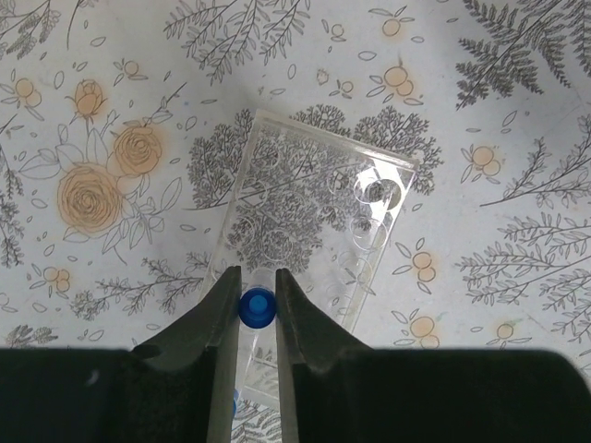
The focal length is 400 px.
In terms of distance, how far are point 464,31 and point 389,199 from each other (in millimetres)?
90

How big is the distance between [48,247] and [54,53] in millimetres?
110

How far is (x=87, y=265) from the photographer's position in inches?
8.71

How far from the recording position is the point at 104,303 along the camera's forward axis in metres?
0.22

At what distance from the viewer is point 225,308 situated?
0.10m

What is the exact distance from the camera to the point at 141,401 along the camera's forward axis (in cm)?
3.6

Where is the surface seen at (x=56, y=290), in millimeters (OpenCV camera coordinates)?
(-142, 41, 224)

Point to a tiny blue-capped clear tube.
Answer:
(259, 307)

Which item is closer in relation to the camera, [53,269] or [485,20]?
[485,20]

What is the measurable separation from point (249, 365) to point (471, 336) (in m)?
0.12

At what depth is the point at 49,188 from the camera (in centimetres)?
21.7

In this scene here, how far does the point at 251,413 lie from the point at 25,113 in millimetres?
215

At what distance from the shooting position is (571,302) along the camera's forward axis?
0.708 feet

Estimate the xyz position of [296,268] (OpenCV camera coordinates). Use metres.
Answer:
(0.000, 0.026, 0.218)

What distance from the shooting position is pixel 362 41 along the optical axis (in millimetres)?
204

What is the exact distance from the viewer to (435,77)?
0.673 feet
